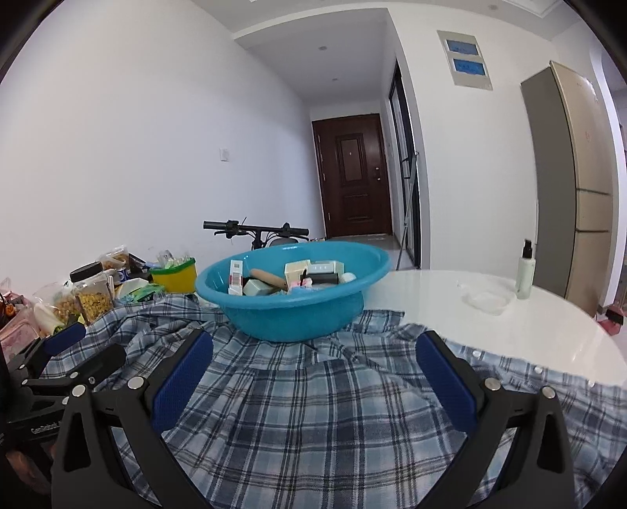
farther object (point (x=449, y=231) | the blue plaid shirt located at (x=321, y=398)): Point (x=449, y=231)
farther object (point (x=259, y=462) | point (x=279, y=92)): Point (x=279, y=92)
farther object (the blue plastic basin located at (x=290, y=313) | point (x=205, y=278)): Point (x=205, y=278)
farther object (point (x=424, y=168) | the white round table located at (x=510, y=325)): Point (x=424, y=168)
farther object (point (x=263, y=332) | point (x=206, y=233)): Point (x=206, y=233)
the blue plastic basin located at (x=290, y=313) to the blue plaid shirt located at (x=321, y=398) straight line: 0.112 meters
